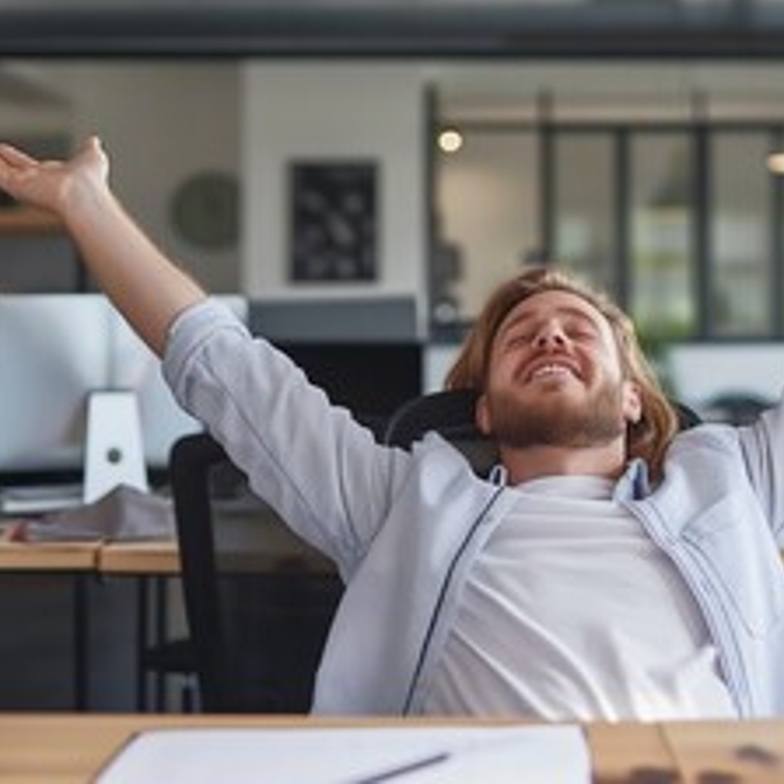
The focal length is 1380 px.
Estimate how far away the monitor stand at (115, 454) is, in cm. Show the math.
Endpoints: (95, 391), (95, 501)
True size ~ 23.5 cm
Size in the image = 501 - 391 = 110 px
Depth = focal length * true size / size in the image = 1380 * 23.5 / 110 = 294.8 cm
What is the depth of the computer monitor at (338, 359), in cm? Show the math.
Endpoints: (249, 325), (418, 325)
True size ~ 35.9 cm
Size in the image = 418 - 249 = 169 px
Depth = focal length * true size / size in the image = 1380 * 35.9 / 169 = 293.1 cm
